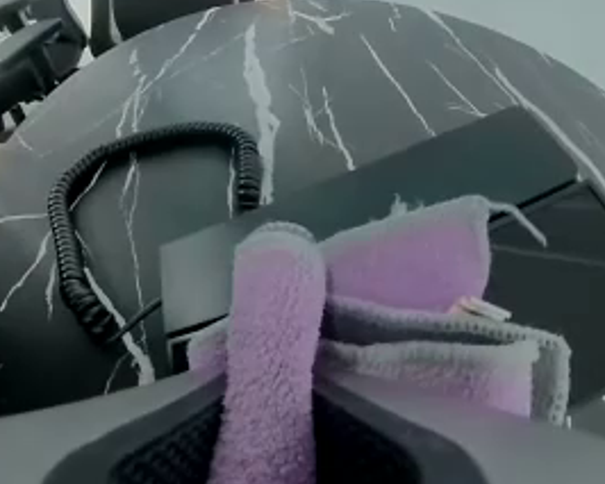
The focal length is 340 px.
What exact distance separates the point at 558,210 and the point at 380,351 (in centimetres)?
8.9

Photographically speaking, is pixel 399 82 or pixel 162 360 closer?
pixel 162 360

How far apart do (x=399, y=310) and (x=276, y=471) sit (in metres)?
0.06

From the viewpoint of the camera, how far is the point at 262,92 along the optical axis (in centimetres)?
29.9

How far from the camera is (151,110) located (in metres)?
0.27

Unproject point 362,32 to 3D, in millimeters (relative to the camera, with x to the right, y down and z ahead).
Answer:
(84, -274, 403)

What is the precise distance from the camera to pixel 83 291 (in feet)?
0.54

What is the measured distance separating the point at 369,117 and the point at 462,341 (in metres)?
0.24

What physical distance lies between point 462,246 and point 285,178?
0.503 ft

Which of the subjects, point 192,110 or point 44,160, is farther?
point 192,110

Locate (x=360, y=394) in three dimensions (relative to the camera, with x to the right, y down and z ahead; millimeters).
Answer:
(15, 40, 87)

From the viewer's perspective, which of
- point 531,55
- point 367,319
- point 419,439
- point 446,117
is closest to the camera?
point 419,439

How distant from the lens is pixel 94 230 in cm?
19.9

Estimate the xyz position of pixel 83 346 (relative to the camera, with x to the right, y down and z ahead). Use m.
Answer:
(-0.115, 0.059, 0.161)

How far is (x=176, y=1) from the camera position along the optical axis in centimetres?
73.7

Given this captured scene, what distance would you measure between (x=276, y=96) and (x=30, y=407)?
0.972 ft

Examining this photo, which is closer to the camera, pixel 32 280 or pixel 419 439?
pixel 419 439

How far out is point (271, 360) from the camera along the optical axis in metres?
0.09

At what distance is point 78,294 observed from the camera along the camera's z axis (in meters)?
0.16

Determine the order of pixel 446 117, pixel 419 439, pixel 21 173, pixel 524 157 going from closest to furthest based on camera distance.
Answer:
pixel 419 439
pixel 524 157
pixel 21 173
pixel 446 117

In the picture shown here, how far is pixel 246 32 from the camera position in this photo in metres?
0.37

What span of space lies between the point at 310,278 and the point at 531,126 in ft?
0.41

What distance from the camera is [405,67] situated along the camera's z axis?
14.14 inches
